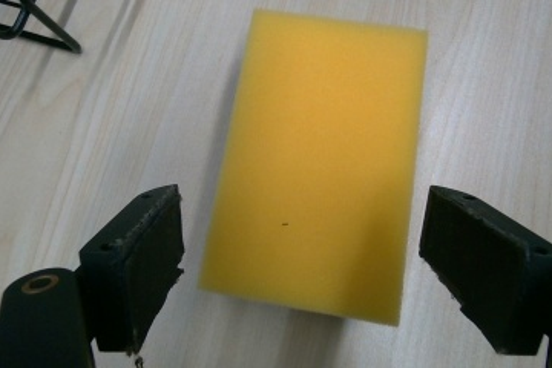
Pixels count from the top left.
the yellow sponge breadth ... 6.8 centimetres
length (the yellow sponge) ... 10.9 centimetres
